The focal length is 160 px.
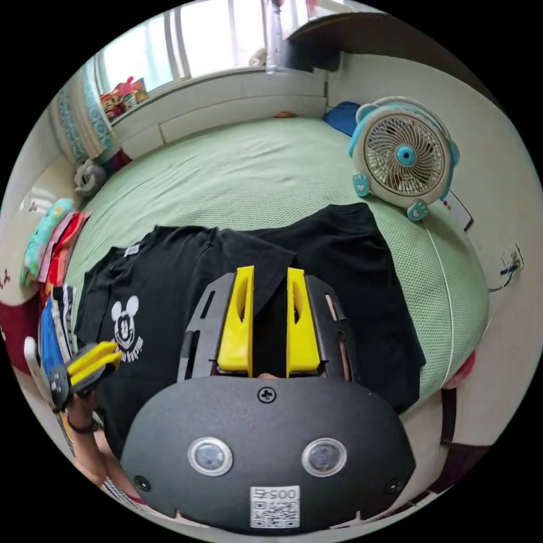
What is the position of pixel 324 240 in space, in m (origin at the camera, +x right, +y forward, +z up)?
(0.073, 0.218, 0.051)

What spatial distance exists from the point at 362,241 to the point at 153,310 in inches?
15.18

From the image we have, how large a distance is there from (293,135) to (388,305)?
0.804 meters

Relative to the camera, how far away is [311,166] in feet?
1.372

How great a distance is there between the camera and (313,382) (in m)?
0.048

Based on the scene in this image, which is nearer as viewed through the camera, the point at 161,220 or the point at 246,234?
the point at 246,234

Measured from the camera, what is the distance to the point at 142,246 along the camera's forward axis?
318 mm

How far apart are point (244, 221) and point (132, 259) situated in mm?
306

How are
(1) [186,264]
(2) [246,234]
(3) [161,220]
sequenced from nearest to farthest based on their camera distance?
1. (2) [246,234]
2. (1) [186,264]
3. (3) [161,220]

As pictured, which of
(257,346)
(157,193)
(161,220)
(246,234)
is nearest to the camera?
(257,346)

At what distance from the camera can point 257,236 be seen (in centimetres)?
23.3

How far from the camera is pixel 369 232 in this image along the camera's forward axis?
0.210m

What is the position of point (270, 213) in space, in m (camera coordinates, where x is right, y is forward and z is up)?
(-0.006, 0.323, 0.133)

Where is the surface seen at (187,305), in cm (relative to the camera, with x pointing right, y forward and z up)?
(-14.5, 24.4, -4.9)

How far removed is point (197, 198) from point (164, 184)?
27.0 centimetres

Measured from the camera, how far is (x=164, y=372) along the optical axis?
0.205 metres

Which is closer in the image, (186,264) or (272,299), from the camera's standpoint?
(272,299)

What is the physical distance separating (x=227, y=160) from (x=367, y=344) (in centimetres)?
66.9

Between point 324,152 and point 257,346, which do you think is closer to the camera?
point 257,346

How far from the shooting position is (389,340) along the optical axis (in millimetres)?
172

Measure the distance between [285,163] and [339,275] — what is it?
0.431m

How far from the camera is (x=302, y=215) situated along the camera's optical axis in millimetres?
316

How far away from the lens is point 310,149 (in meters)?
0.482
